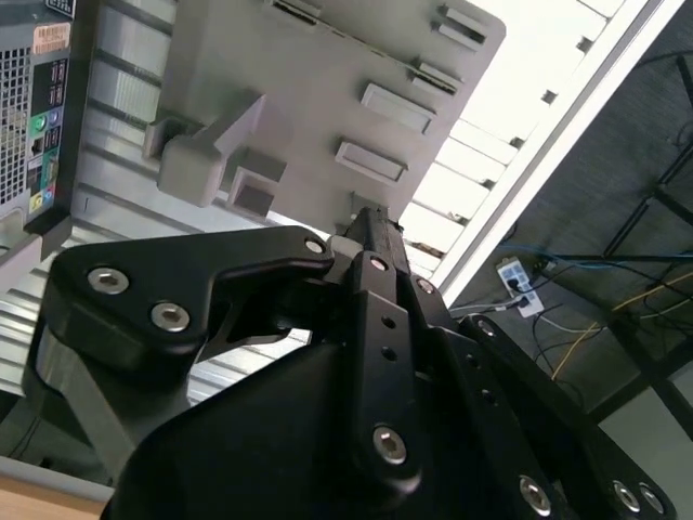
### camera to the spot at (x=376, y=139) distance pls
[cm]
Roughly 34.0 cm.

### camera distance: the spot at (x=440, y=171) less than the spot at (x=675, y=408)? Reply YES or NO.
YES.

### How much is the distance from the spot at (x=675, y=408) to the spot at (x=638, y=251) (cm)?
I get 45.6 cm.

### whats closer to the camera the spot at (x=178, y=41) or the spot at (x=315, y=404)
Should be the spot at (x=315, y=404).

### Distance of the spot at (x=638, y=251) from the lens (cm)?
Roughly 129.7 cm.

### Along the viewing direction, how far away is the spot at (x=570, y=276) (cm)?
Estimated at 134.4 cm.

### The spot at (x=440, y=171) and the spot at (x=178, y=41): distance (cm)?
About 22.5 cm.

